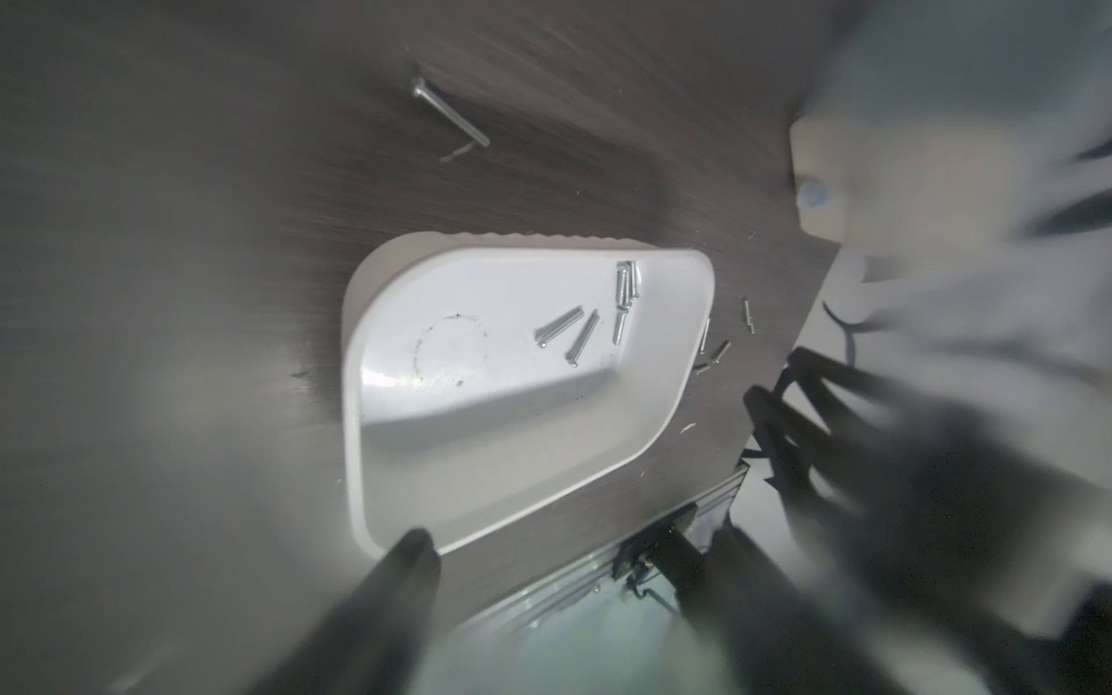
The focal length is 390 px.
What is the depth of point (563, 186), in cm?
24.1
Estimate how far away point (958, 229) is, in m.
0.347
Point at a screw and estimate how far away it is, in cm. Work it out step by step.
Pixel: (581, 341)
Edge pixels: (569, 363), (594, 310)
Span in pixels = √((594 - 569)² + (363 - 310)²) = 59 px
Physical span ≈ 4.5 cm
Depth = focal length × physical span / span in pixels = 390 × 4.5 / 59 = 29.7 cm
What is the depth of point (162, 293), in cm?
14.8
